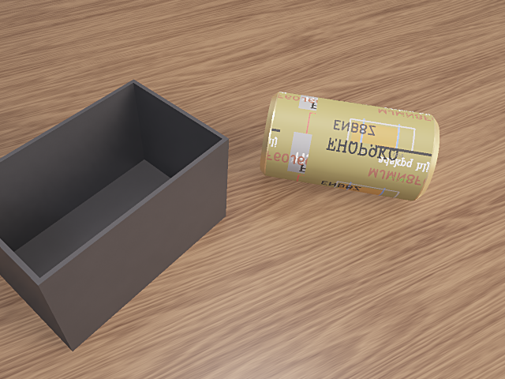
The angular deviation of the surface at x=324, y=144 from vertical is 41°.
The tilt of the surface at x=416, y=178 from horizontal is 73°.
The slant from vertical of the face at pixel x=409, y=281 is 90°.
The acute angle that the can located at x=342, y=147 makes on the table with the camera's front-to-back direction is 84°.
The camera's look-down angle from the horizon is 49°.
